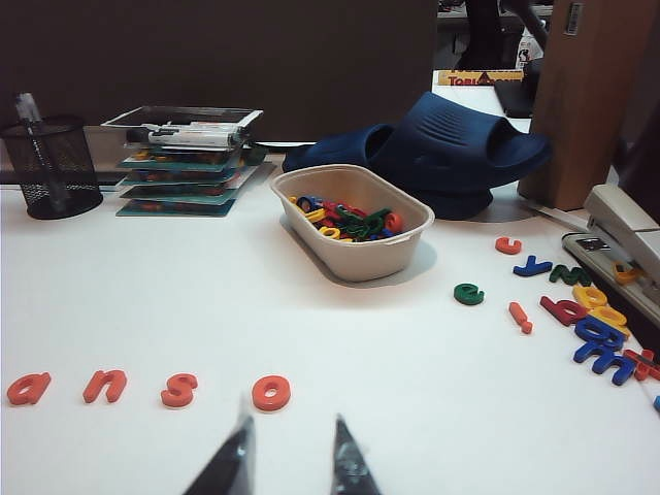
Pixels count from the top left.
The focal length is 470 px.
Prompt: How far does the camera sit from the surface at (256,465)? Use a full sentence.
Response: From the viewpoint of this photo, the surface at (256,465) is 25.8 cm away.

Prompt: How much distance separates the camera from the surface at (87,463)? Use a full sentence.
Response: The range from the camera to the surface at (87,463) is 26.1 cm.

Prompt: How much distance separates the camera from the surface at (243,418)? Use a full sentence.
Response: The surface at (243,418) has a depth from the camera of 28.6 cm.

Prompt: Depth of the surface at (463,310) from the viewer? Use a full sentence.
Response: In this image, the depth of the surface at (463,310) is roughly 37.4 cm.

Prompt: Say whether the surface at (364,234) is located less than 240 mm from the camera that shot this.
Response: No

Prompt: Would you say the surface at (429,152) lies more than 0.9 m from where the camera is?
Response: No

